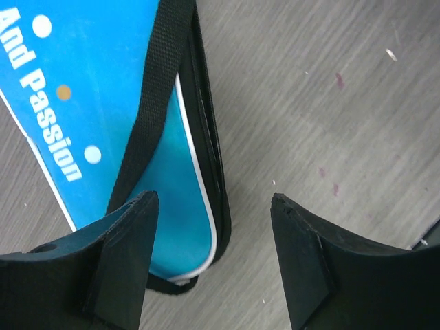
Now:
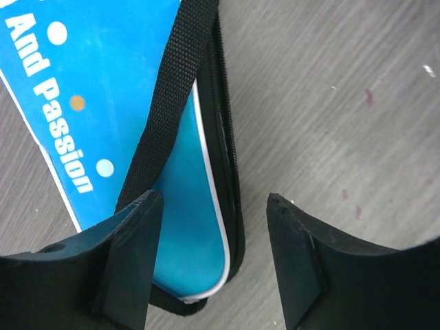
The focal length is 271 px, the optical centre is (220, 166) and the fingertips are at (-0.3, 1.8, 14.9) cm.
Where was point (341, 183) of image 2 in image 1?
[318, 162]
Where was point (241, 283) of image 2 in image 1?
[230, 264]
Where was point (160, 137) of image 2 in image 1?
[149, 128]
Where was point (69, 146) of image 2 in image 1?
[57, 134]
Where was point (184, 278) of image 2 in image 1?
[174, 258]
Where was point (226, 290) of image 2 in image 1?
[216, 272]
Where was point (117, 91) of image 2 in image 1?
[102, 80]
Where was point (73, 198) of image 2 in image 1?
[63, 187]
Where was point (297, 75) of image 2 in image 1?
[272, 62]
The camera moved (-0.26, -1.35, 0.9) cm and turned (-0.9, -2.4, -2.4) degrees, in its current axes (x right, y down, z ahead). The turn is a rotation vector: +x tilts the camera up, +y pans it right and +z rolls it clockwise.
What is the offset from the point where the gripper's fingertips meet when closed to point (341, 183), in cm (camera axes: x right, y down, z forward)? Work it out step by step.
Match in image 1: (318, 162)
Lens distortion: small
Without the rotation = (318, 162) rotated by (0.9, 2.4, 2.4) degrees = (331, 162)
Disparity in y = 162 - 183 = -21 px
Pixels from centre = 162 - 166 = -4 px
Depth = (focal length * move down - pixels from centre * move ahead) / disparity = (271 * (-1.35) - (-4) * 0.9) / (-21) = (-365.85 - (-3.6)) / (-21) = -362.25 / (-21) = 17.2 cm
Right of the camera = (x - centre x) * depth / focal length = (341 - 220) * 17.2 / 271 = 7.7 cm
Down from the camera = (y - centre y) * depth / focal length = (183 - 166) * 17.2 / 271 = 1.1 cm
From the fingertips = (right, down, depth) - fingertips = (7.7, 1.1, 17.2) - (-0.3, 1.8, 14.9) = (8.0, -0.7, 2.3) cm
If I closed now, would that point be between the fingertips? no
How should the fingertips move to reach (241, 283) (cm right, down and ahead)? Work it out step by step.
Match in image 1: (230, 264)
Lens distortion: small
Without the rotation = (230, 264) rotated by (0.9, 2.4, 2.4) degrees = (237, 260)
Disparity in y = 260 - 283 = -23 px
Pixels from centre = 260 - 166 = 94 px
Depth = (focal length * move down - pixels from centre * move ahead) / disparity = (271 * (-1.35) - 94 * 0.9) / (-23) = (-365.85 - 84.6) / (-23) = -450.45 / (-23) = 19.6 cm
Right of the camera = (x - centre x) * depth / focal length = (241 - 220) * 19.6 / 271 = 1.5 cm
Down from the camera = (y - centre y) * depth / focal length = (283 - 166) * 19.6 / 271 = 8.5 cm
From the fingertips = (right, down, depth) - fingertips = (1.5, 8.5, 19.6) - (-0.3, 1.8, 14.9) = (1.8, 6.7, 4.7) cm
If I closed now, would that point be between the fingertips? no
